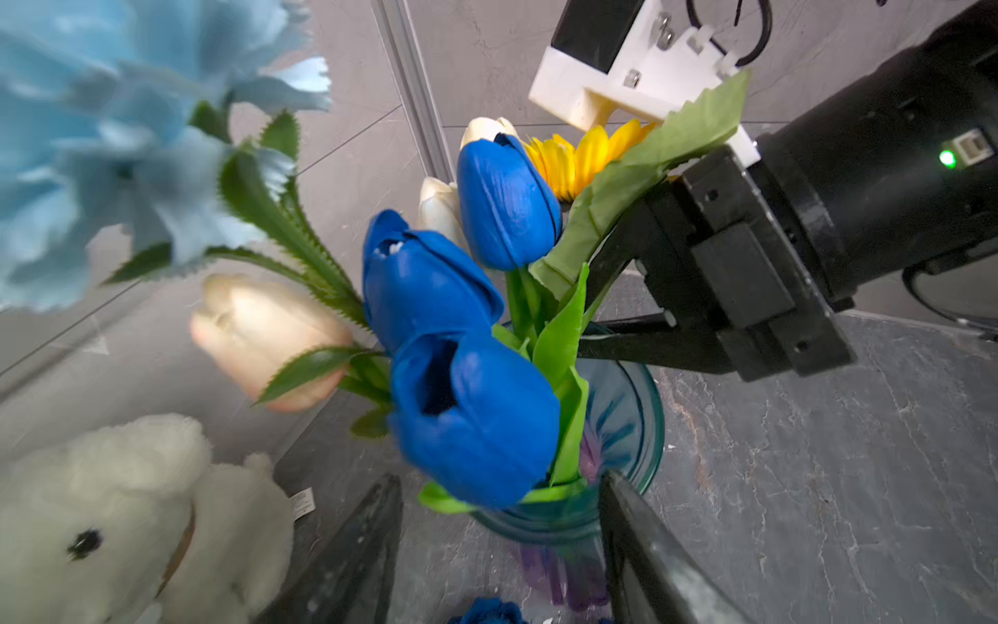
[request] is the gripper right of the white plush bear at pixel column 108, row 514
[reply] Yep
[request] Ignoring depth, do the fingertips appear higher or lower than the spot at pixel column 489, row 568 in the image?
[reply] Higher
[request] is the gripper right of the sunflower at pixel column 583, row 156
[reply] Nope
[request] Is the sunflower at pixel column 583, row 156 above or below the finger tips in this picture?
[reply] Above
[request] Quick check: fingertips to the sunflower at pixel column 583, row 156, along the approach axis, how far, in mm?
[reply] 85
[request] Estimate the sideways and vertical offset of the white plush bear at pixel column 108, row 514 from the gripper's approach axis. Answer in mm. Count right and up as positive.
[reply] (-240, -120)
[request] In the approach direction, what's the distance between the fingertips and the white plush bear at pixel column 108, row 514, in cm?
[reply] 7.3
